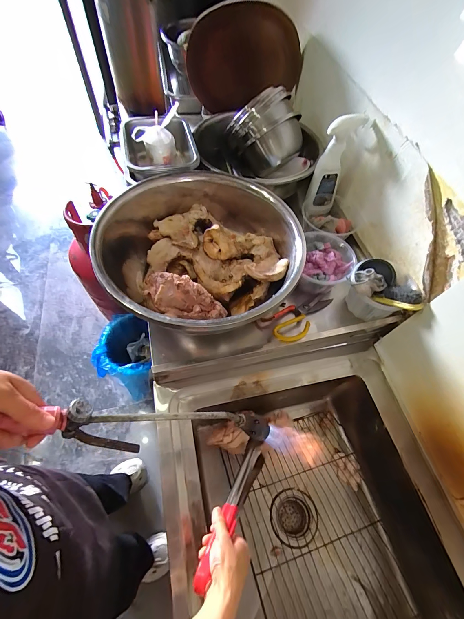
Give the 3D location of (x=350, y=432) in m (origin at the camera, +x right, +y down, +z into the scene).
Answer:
(0.319, 0.329, 0.760)

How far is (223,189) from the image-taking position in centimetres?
80.1

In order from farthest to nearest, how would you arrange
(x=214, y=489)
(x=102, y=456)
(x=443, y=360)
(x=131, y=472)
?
1. (x=102, y=456)
2. (x=131, y=472)
3. (x=214, y=489)
4. (x=443, y=360)

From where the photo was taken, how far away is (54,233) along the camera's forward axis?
84.00 inches

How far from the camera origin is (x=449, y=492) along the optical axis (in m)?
0.545

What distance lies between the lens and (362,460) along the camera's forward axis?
724mm

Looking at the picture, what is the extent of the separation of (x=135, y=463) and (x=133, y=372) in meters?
0.402

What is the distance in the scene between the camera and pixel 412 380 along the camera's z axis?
61.5 cm

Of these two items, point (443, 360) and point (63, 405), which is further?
point (63, 405)

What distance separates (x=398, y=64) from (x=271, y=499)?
64.00 inches

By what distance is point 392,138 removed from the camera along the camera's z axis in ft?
2.215

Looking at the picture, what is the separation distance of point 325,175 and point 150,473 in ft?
4.271

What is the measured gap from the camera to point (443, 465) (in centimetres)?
55.4

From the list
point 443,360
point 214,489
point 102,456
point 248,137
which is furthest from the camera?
point 102,456

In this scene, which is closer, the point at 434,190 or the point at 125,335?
the point at 434,190

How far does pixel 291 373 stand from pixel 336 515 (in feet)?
1.073

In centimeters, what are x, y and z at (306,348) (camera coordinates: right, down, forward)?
(17.3, 9.2, 66.3)

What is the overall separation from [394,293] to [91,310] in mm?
1553

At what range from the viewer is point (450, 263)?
22.05 inches

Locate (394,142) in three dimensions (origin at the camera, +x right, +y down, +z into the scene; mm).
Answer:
(385, -395, 669)

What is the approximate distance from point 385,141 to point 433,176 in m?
0.198

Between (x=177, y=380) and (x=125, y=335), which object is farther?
(x=125, y=335)

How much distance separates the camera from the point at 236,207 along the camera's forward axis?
86.1 cm
